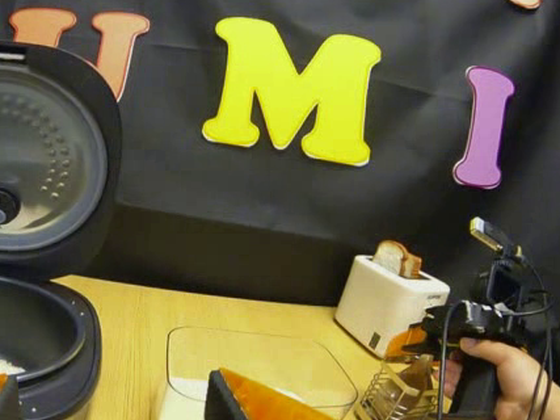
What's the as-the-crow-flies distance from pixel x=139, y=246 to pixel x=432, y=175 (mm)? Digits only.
621
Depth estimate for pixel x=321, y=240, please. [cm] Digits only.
83.9
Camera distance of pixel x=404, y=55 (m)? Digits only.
0.795
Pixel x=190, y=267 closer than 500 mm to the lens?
no
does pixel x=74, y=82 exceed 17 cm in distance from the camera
yes
